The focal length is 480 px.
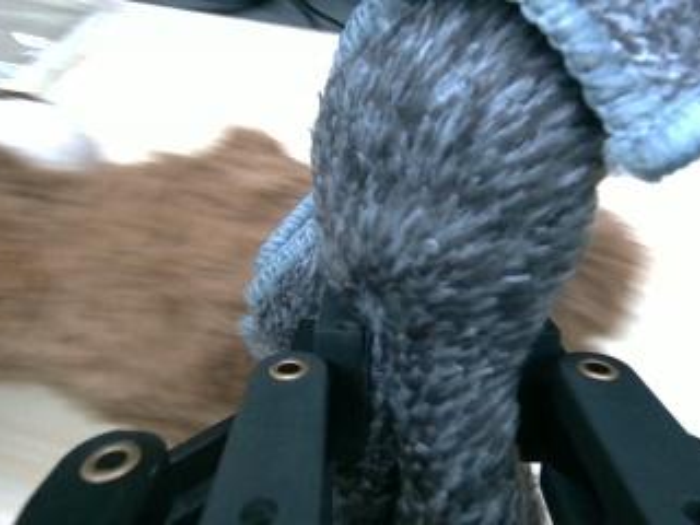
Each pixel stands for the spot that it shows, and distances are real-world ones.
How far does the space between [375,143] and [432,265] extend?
0.062ft

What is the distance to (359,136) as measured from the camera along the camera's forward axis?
0.07m

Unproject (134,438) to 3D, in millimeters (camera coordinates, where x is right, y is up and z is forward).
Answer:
(-28, -23, 64)

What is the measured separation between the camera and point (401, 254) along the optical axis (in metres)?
0.07

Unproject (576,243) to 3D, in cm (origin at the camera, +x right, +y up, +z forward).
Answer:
(3.2, 0.3, 6.5)

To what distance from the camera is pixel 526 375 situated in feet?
0.25

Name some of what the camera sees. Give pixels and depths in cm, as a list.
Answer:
- grey knitted garment (458,219): 6.3 cm

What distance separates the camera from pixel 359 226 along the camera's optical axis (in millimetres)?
71

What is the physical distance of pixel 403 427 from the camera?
73 millimetres

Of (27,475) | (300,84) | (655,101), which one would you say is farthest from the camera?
(300,84)

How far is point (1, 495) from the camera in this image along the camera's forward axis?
219 mm

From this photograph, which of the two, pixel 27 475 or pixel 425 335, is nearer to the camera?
pixel 425 335

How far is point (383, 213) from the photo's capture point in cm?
6.8

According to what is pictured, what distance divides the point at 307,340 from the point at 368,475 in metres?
0.03

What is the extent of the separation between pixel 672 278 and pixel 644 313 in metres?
0.04

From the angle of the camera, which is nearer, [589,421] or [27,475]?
[589,421]

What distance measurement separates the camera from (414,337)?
7.0 centimetres

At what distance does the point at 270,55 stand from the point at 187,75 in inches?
2.81
